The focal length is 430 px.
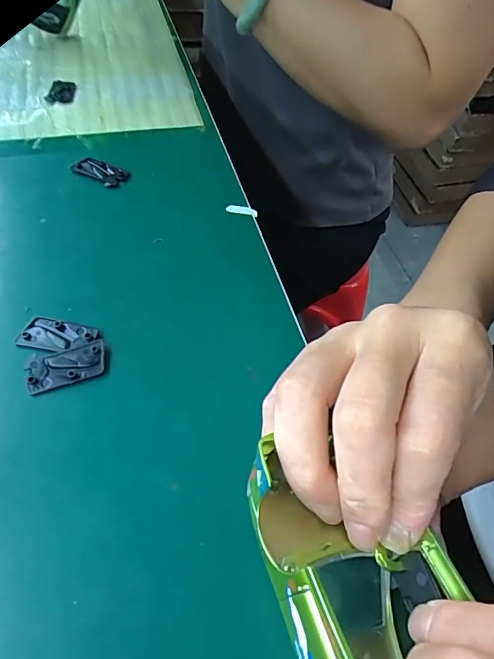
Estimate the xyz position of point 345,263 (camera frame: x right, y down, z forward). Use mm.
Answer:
(131, -88, 580)

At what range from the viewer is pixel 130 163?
28.3cm

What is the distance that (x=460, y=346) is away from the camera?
0.140 metres

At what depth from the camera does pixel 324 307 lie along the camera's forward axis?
724 millimetres

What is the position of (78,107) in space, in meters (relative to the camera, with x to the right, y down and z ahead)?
(-0.122, -0.161, 0.313)

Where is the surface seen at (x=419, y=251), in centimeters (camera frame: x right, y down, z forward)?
(55.1, -24.9, 138.4)

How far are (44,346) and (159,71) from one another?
271 mm

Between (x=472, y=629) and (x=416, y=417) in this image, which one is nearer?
(x=472, y=629)

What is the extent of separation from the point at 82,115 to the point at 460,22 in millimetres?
270

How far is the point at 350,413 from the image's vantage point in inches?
4.93

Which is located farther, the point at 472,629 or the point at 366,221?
the point at 366,221

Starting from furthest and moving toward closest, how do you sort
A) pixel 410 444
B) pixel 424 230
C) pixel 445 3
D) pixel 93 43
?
pixel 424 230 → pixel 93 43 → pixel 445 3 → pixel 410 444

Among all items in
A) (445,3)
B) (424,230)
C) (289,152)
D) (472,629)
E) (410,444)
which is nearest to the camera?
(472,629)

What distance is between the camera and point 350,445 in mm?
127

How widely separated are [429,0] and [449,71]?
2.00 inches

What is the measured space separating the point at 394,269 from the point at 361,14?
101.8 cm

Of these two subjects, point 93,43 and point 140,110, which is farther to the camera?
point 93,43

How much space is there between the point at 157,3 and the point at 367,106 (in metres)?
0.261

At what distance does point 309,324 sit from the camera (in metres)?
0.737

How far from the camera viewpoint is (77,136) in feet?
0.981

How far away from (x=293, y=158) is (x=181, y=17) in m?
0.538

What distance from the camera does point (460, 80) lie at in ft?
1.079

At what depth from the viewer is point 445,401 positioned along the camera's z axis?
12.9cm
